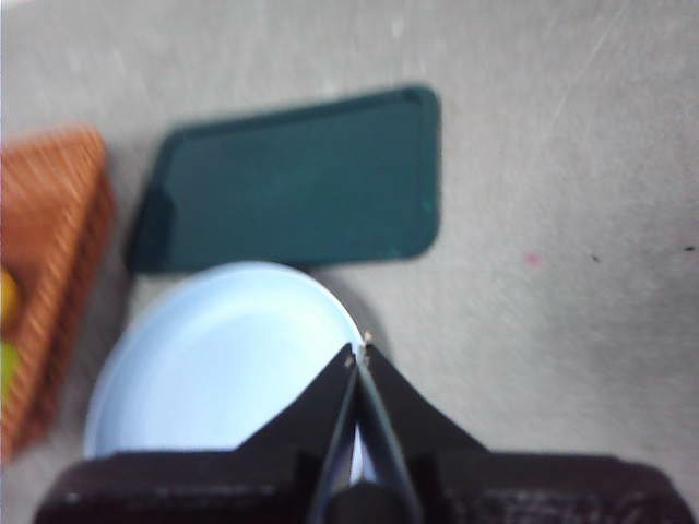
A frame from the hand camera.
**Question:** How far away does the light-blue plate at (224, 354) sit from the point where this was shot in centimeters? Tell me briefly.
**Answer:** The depth of the light-blue plate at (224, 354) is 35.9 centimeters.

**Question:** Robot, how far are your fingertips from the brown wicker basket at (57, 195) in centimeters? Use a full sentence.
**Answer:** The Euclidean distance from the gripper fingertips to the brown wicker basket at (57, 195) is 44.7 centimeters.

